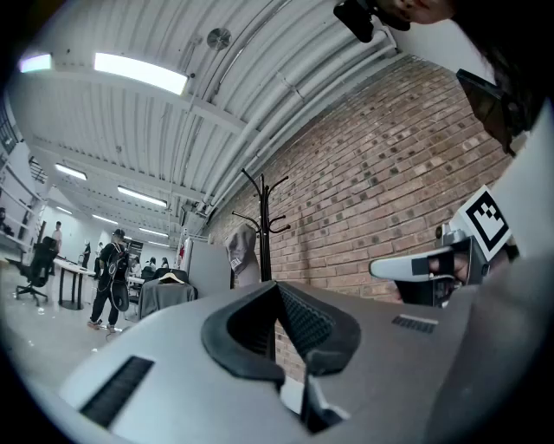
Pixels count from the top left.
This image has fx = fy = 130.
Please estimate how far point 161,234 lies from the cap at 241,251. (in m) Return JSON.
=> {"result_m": 4.97}
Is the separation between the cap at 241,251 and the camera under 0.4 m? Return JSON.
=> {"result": false}
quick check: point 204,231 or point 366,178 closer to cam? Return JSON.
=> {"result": "point 366,178"}
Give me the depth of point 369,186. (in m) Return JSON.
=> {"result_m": 0.64}
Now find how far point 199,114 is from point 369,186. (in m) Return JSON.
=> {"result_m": 1.87}
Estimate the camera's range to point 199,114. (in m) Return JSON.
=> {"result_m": 1.14}
